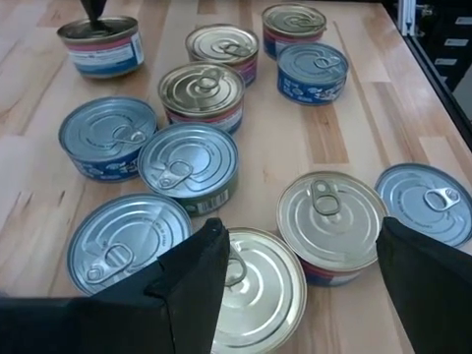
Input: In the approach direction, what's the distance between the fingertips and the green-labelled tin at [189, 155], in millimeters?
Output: Approximately 173 mm
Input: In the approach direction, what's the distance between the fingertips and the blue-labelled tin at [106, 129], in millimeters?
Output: Approximately 194 mm
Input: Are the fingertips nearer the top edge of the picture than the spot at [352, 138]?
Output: No
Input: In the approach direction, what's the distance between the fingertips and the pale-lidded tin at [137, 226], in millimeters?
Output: Approximately 113 mm
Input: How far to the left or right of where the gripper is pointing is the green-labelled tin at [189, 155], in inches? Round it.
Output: Left by 3 in
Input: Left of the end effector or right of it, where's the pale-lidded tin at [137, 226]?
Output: Left
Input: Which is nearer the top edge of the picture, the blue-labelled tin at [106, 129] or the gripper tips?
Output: The blue-labelled tin at [106, 129]
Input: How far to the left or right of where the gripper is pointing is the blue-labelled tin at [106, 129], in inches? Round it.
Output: Left by 6 in
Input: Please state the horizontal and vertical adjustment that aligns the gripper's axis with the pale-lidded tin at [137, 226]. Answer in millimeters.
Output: Left by 111 mm; down by 58 mm
